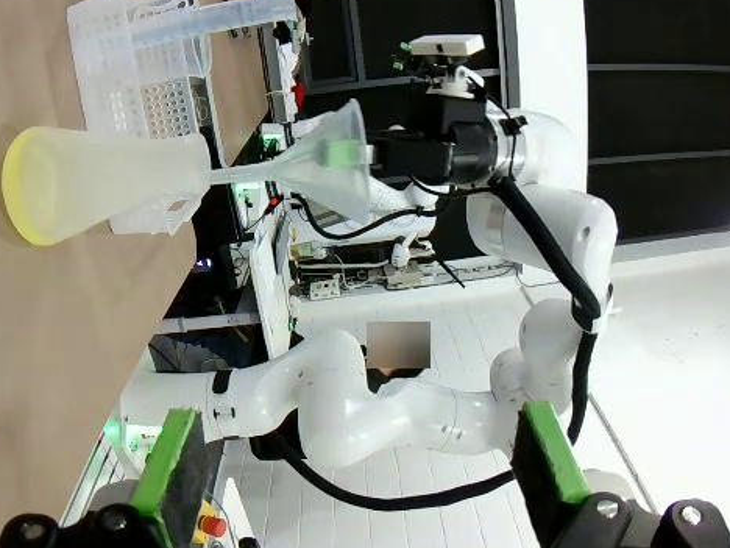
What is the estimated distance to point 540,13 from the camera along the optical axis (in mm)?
4087

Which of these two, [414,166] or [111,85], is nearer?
[414,166]

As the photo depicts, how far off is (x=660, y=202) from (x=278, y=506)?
4.415 m

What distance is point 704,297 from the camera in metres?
4.334

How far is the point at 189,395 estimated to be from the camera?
83.1cm

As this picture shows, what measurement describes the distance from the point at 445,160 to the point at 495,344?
3.874 metres

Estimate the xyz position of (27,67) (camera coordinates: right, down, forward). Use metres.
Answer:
(-0.309, -0.186, 0.428)

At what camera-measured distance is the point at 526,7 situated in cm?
406.8

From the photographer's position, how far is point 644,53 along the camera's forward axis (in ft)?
14.198

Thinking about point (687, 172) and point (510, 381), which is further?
point (687, 172)

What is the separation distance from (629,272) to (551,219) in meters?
4.886

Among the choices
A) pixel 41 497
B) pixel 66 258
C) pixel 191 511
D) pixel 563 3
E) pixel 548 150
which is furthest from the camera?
pixel 563 3

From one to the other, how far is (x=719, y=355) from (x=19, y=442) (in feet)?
14.380

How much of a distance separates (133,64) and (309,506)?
2.872m

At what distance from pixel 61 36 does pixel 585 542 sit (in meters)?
0.614

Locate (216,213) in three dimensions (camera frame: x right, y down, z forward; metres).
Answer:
(-0.531, -0.215, 1.958)

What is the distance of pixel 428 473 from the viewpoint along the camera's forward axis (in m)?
3.120

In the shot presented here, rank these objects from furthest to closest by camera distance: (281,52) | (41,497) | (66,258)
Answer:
(281,52), (66,258), (41,497)

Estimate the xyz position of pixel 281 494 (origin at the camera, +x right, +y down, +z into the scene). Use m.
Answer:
(-0.478, 1.268, 3.066)

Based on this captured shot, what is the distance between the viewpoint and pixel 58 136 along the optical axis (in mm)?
415

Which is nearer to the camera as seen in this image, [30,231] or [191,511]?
[191,511]

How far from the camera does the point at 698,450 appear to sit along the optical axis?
287.4cm

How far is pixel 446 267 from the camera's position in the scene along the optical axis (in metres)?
4.893
